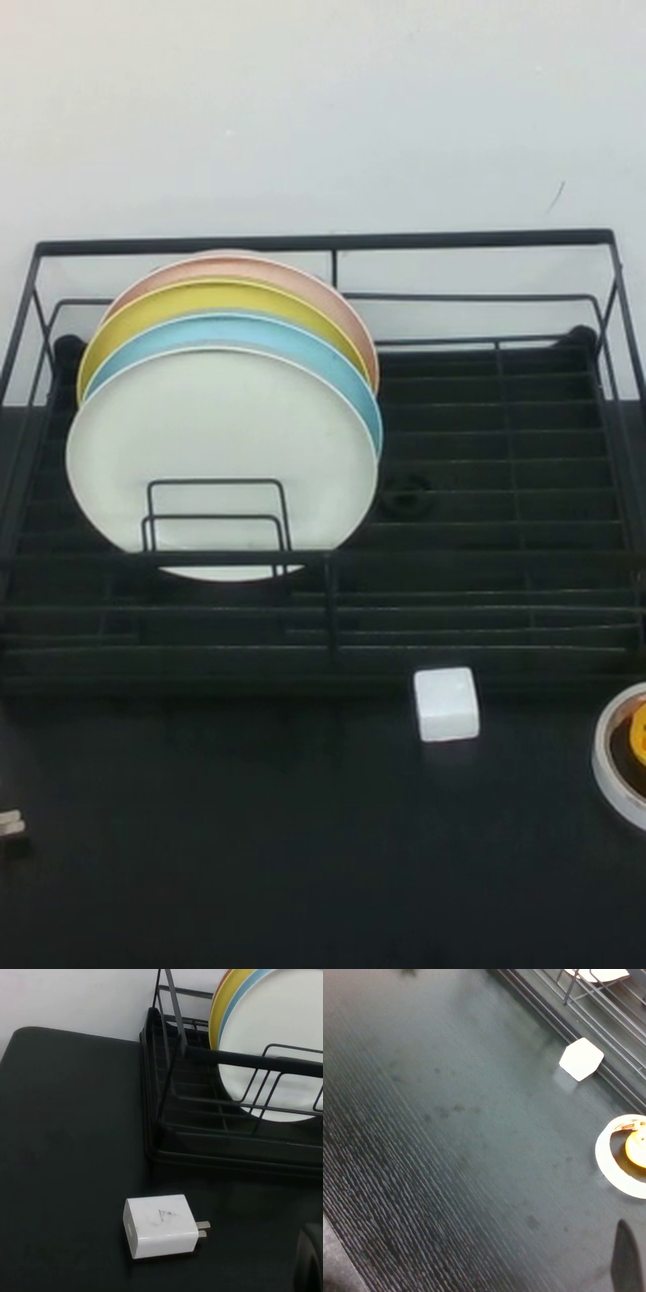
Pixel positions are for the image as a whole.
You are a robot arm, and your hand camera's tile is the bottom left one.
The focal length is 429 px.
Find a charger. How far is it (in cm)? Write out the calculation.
Position in the image: (160, 1226)
Endpoints: (163, 1195), (170, 1255)
Span in the image = √((170 − 163)² + (1255 − 1195)²) = 60 px
Physical span ≈ 5.1 cm
Depth = focal length × physical span ÷ span in the image = 429 × 5.1 ÷ 60 = 36.5 cm
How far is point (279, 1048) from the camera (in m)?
0.504
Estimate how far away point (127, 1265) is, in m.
0.354
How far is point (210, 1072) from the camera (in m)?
0.596
